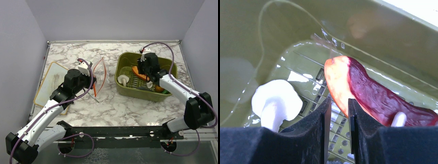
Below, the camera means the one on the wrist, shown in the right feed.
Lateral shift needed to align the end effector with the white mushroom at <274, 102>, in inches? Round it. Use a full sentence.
The horizontal offset in the image from the tool tip to the white mushroom at <274, 102> is 4 inches left.
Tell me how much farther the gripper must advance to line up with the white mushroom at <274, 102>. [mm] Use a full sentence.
Depth-wise, along the approach, the white mushroom at <274, 102> lies in front of the fingers by 39 millimeters.
